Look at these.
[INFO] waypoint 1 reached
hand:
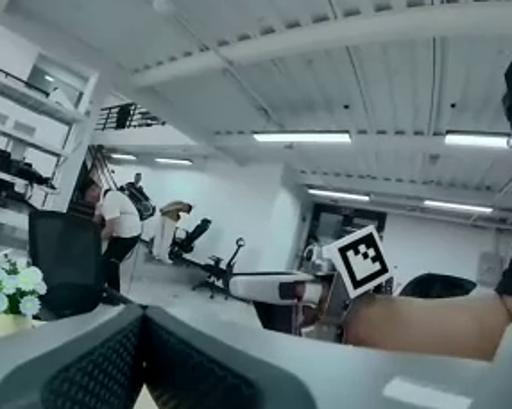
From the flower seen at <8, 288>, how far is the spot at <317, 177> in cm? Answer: It comes to 533 cm.
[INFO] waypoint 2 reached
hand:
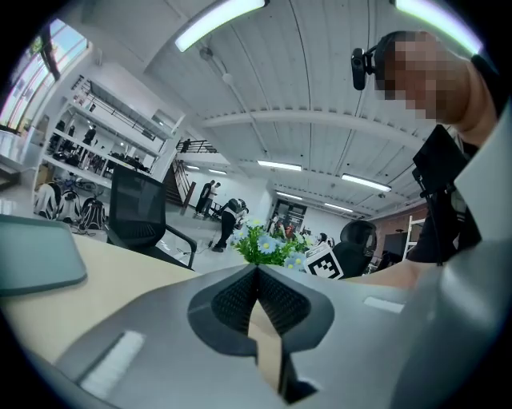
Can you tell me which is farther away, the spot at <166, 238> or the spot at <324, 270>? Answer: The spot at <166, 238> is further.
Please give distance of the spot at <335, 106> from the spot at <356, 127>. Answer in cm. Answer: Close to 44 cm.
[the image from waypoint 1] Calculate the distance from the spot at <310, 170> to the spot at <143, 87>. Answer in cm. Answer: The distance is about 333 cm.
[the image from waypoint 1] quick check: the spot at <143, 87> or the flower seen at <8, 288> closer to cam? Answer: Looks like the flower seen at <8, 288>.
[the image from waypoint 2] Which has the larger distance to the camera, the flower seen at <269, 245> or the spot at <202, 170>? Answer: It's the spot at <202, 170>.
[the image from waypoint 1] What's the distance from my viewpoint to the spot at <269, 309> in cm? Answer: I'd say 36 cm.
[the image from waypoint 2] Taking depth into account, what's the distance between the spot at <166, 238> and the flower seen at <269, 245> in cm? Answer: 237 cm or so.
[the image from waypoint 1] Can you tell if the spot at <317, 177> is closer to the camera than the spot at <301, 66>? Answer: Nope
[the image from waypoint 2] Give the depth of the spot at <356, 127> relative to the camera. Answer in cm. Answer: It's roughly 129 cm from the lens.
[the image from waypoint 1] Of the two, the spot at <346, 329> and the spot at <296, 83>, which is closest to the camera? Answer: Pretty sure it's the spot at <346, 329>.
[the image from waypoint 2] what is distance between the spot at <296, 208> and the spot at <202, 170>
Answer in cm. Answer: Somewhere around 441 cm.
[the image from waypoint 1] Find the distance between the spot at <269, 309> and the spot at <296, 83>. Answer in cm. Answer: I get 299 cm.
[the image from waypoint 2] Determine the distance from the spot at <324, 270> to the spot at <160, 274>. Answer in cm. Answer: Close to 41 cm.
